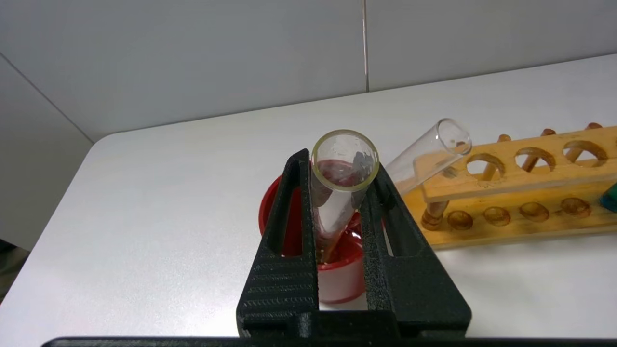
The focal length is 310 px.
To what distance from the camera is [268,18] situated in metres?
0.327

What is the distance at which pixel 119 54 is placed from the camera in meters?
0.357

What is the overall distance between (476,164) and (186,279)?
29.9 centimetres

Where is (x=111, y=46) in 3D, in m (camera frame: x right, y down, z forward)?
(-0.221, -0.141, 0.351)

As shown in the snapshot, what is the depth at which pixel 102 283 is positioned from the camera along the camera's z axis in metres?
0.301

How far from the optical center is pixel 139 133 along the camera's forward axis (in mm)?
442

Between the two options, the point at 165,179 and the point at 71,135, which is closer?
the point at 165,179

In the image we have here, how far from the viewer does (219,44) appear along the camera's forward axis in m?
0.349

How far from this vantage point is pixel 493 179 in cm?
19.9

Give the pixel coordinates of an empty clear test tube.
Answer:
[338, 202]

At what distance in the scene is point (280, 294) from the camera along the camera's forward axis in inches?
2.86

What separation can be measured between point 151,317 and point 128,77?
0.923 ft

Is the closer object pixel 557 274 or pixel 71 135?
pixel 557 274

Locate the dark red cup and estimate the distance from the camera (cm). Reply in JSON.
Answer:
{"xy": [338, 287], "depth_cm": 18.9}

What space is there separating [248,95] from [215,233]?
0.613 feet

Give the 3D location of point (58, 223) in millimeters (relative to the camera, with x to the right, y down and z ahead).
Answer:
(-290, 61, 362)

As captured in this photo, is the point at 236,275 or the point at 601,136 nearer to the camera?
the point at 601,136

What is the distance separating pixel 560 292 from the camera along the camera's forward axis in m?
0.224

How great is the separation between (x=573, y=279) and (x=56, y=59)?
1.809 ft
